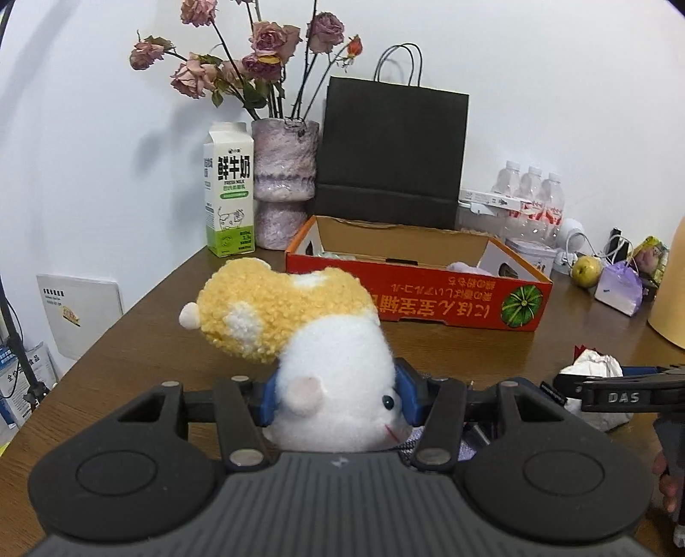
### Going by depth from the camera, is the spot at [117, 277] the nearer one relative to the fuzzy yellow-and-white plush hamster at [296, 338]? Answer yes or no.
No.

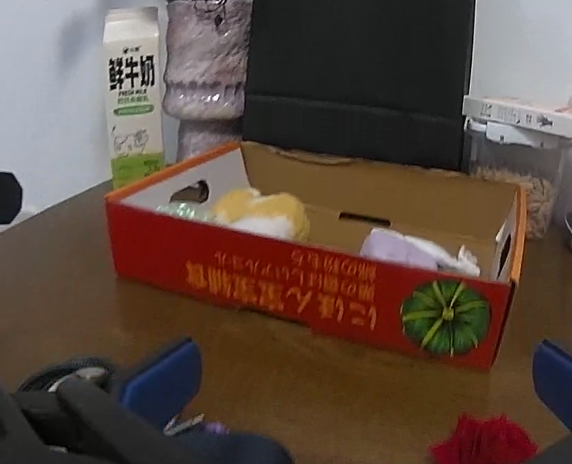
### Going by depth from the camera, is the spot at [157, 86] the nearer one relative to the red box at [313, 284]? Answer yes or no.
No.

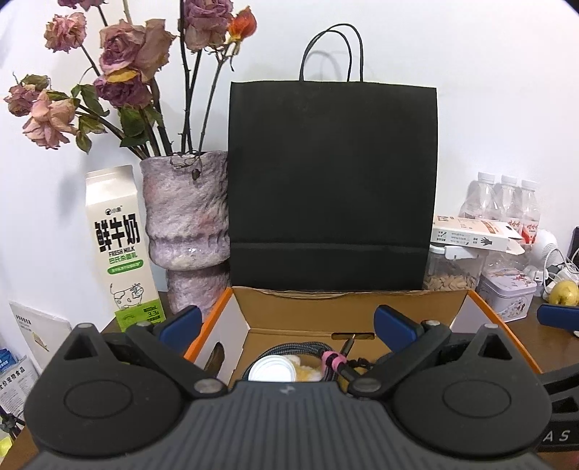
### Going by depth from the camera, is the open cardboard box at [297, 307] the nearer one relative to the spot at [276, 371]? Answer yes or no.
No.

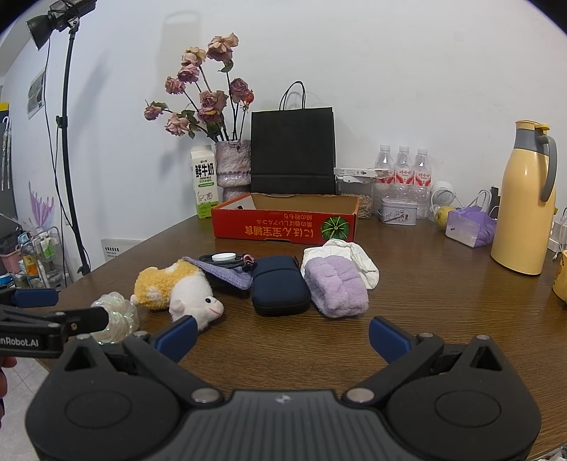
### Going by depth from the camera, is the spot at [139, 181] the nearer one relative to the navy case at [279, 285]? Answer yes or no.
No.

